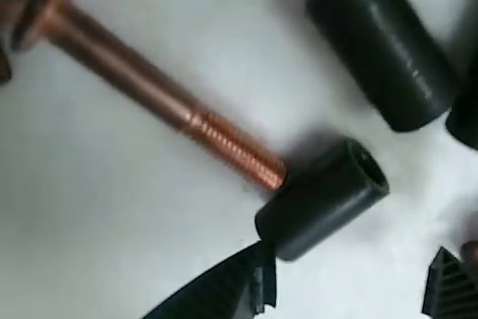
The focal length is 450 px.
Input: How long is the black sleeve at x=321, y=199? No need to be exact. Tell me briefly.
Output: It's 4 centimetres long.
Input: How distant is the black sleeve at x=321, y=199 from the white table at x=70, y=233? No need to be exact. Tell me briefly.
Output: approx 8 centimetres
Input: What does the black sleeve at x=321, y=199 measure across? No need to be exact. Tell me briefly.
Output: Best guess: 2 centimetres.
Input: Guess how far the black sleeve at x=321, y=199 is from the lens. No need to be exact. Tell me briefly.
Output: About 11 centimetres.
